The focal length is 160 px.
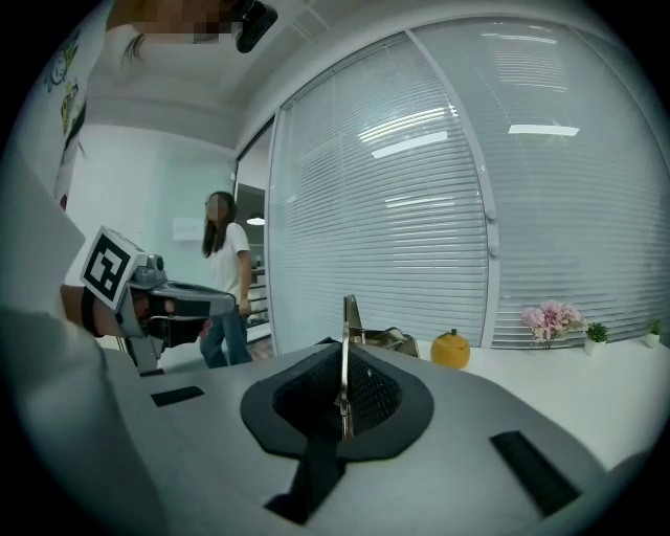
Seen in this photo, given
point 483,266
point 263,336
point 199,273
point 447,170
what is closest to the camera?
point 483,266

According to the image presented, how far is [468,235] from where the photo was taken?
0.364m

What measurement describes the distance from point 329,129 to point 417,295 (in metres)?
0.859

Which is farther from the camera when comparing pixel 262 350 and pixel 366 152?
pixel 262 350

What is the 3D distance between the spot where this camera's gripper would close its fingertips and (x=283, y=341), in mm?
981

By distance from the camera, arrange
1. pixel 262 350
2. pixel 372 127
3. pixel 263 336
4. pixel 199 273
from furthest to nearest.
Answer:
pixel 263 336 → pixel 262 350 → pixel 199 273 → pixel 372 127

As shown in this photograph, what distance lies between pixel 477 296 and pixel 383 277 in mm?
294

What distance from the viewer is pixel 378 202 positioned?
528 mm

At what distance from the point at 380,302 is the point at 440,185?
0.423 m

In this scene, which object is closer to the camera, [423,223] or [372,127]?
[423,223]

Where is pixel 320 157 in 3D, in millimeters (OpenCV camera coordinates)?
(-87, -533, 690)

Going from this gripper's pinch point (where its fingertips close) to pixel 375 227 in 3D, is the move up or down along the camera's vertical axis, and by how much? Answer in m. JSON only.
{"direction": "up", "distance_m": 0.186}

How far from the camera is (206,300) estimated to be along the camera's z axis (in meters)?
0.151

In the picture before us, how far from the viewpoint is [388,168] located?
1.626ft

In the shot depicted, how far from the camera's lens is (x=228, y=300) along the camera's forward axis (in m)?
0.177

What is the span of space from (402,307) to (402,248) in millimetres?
191

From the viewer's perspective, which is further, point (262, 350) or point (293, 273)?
point (262, 350)

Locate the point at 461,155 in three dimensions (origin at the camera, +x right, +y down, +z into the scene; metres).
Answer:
(0.372, -0.334, 0.349)

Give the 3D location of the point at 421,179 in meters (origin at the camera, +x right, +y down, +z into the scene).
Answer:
(0.263, -0.274, 0.434)

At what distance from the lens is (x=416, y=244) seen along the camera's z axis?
1.503 ft

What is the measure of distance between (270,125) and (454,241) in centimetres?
173.4

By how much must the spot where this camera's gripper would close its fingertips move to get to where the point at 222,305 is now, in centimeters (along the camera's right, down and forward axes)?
(-13.9, -0.3, 6.3)

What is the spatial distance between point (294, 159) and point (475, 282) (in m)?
1.034

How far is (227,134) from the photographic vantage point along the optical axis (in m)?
1.425

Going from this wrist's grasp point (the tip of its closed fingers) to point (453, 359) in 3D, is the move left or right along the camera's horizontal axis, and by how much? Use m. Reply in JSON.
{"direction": "right", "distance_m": 0.267}

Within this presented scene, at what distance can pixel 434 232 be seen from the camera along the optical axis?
1.387 feet

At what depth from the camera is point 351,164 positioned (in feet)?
1.933
